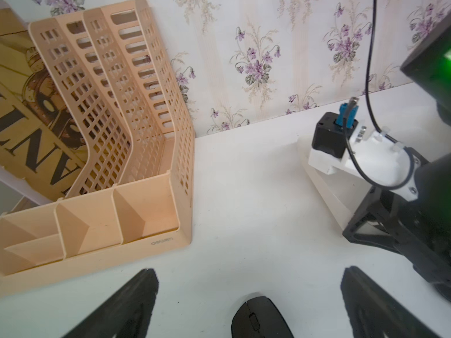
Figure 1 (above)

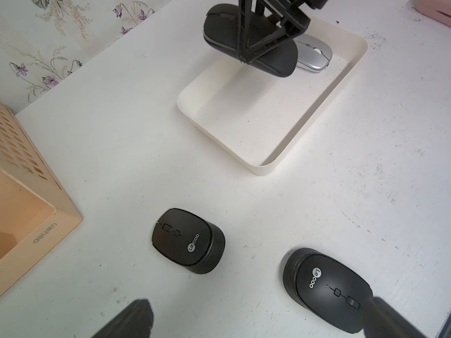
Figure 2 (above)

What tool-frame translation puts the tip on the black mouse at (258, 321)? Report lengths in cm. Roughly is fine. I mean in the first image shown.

Go 1 centimetre to the right, 14 centimetres down and 5 centimetres forward.

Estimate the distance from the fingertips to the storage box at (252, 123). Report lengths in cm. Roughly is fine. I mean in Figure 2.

Distance is 30 centimetres.

